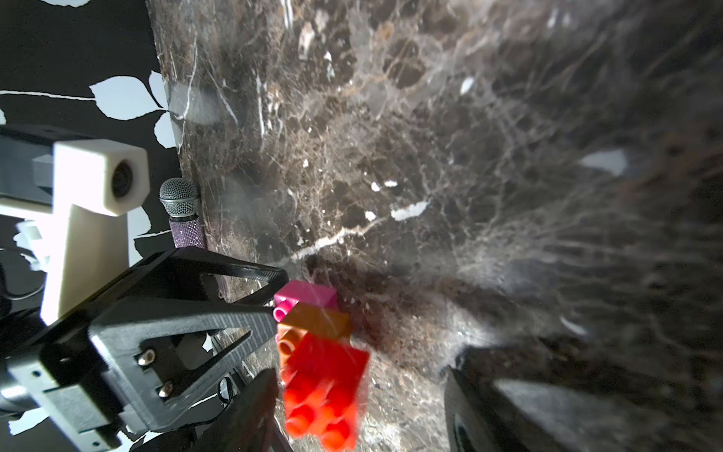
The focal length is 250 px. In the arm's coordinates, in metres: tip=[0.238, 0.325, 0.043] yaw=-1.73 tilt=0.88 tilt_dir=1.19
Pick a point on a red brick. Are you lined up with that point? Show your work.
Red brick: pixel (324, 383)
Spot straight below the gripper: (413, 339)
Error right in the image ≈ -0.020 m
Error up in the image ≈ -0.016 m
Image right, in the arm's axes = (cos(yaw), sin(yaw)) = (cos(-1.73), sin(-1.73)) = (-0.159, -0.987)
Image up, in the arm's axes = (-sin(yaw), cos(yaw)) = (0.987, -0.159)
Move = error right × image right + error up × image up = -0.020 × (-0.159, -0.987) + (-0.016) × (0.987, -0.159) = (-0.013, 0.022) m
New position = tip + move = (0.238, 0.325) + (-0.013, 0.022) = (0.225, 0.347) m
Length of the move = √((-0.013)² + 0.022²) = 0.026 m
Lined up (within 0.02 m)? 0.026 ≥ 0.02, so no
